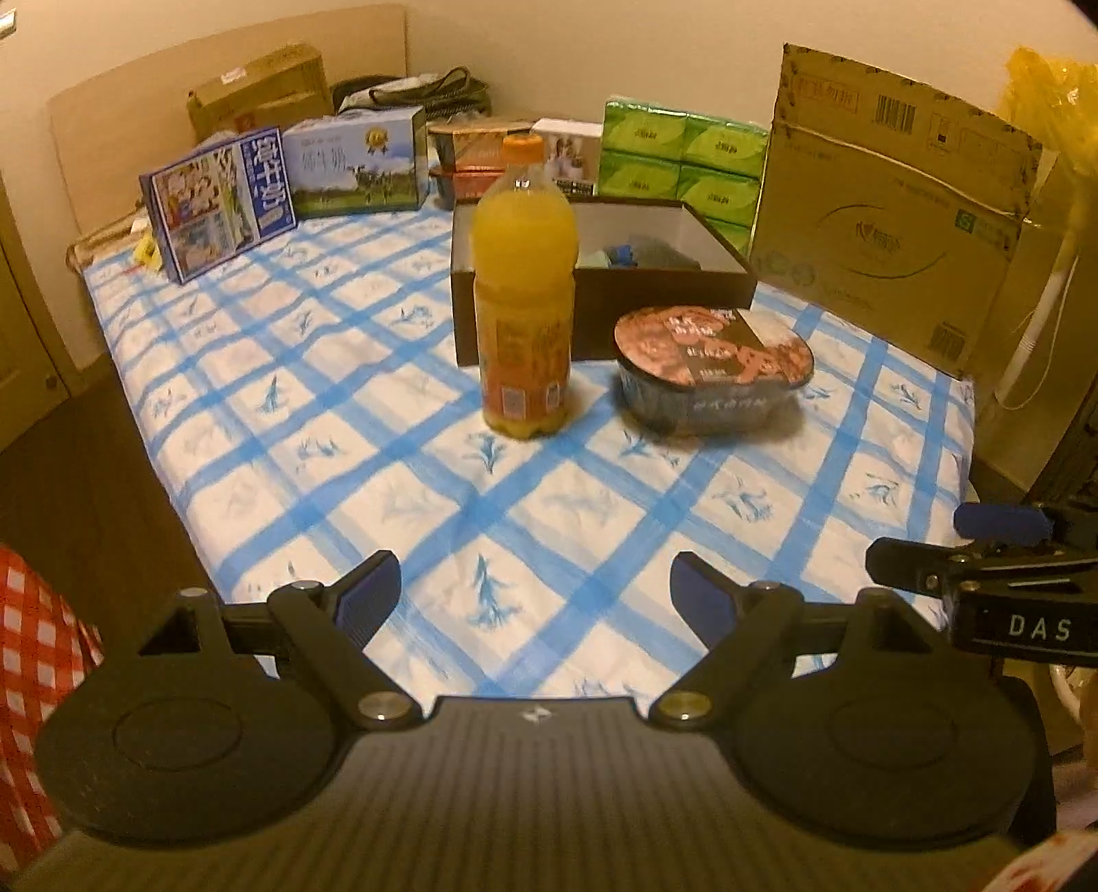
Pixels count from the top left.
Can I get the width of the orange juice bottle?
A) 8.1 cm
B) 4.8 cm
-> A
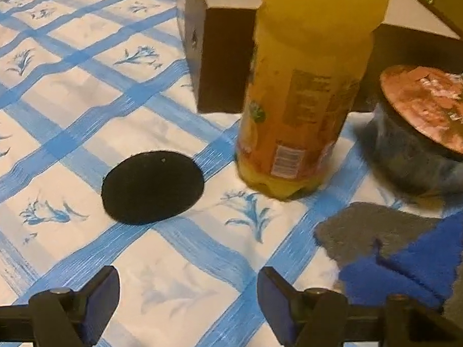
Can I get the width of the black sponge?
A) 8.9 cm
B) 5.0 cm
C) 27.4 cm
D) 15.6 cm
-> A
